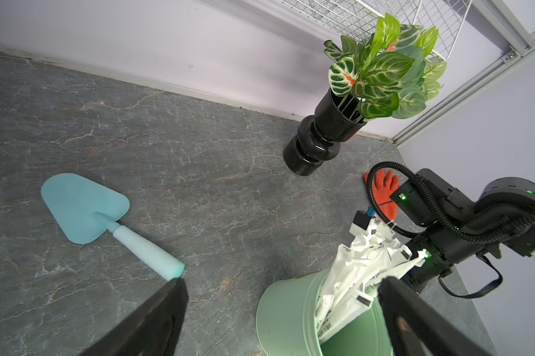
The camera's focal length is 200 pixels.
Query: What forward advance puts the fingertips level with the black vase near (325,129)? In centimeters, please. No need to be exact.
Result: 30
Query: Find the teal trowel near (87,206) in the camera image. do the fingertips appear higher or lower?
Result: lower
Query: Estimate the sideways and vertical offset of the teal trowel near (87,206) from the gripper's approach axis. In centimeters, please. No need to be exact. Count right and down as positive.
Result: -26, 7
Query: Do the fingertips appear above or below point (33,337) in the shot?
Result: above
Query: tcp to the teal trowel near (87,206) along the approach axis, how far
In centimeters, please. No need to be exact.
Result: 16
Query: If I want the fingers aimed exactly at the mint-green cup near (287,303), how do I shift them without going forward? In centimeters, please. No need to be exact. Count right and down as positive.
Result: 1, 15
